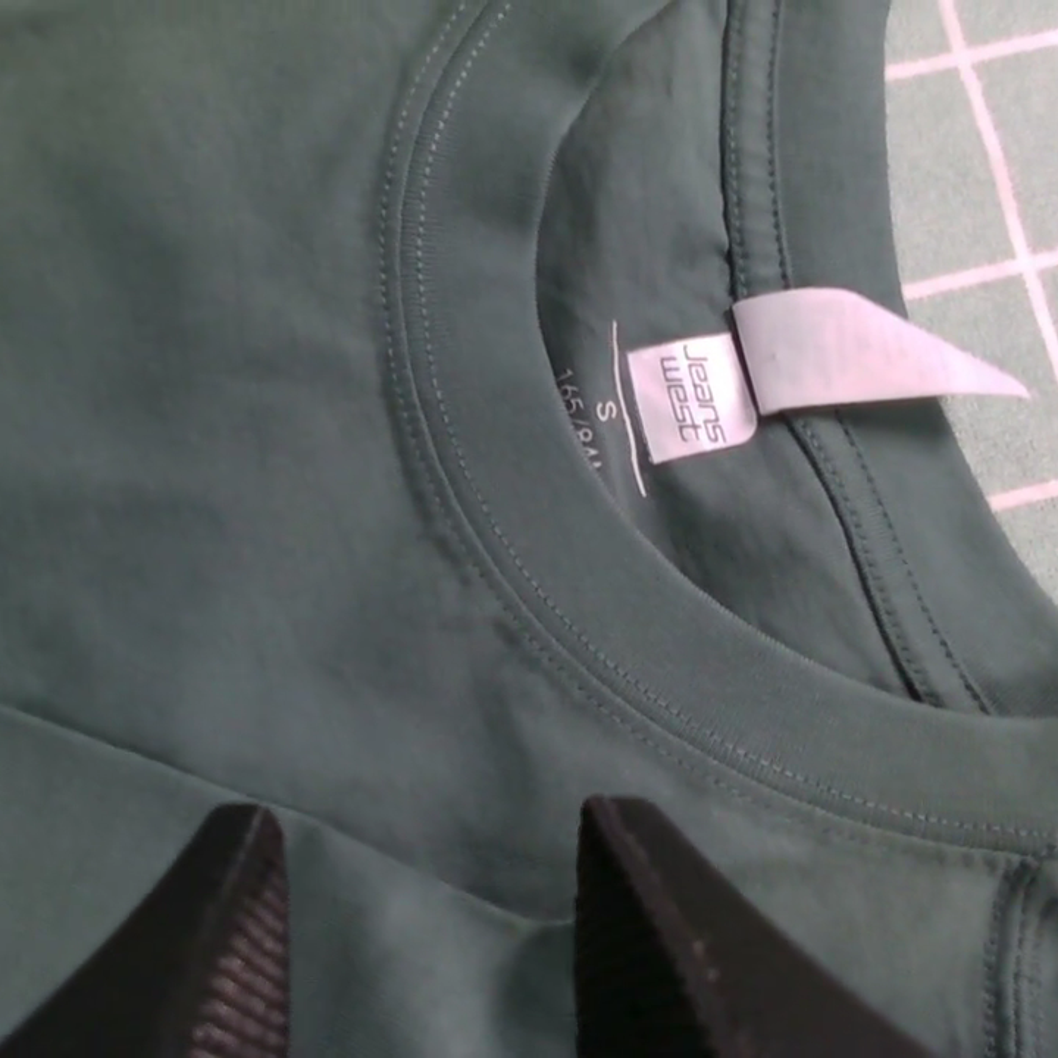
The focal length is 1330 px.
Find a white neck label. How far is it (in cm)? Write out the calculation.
Pixel: (697, 397)
Edge pixels: (679, 339), (706, 452)
Size in pixels = sqrt((706 - 679)^2 + (452 - 339)^2) = 116 px
Actual size: about 2.0 cm
Depth = focal length * actual size / size in pixels = 1330 * 2.0 / 116 = 22.9 cm
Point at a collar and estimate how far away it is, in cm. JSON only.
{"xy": [598, 645], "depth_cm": 22.5}
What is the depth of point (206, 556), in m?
0.22
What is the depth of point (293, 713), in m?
0.22
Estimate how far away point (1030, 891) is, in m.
0.22
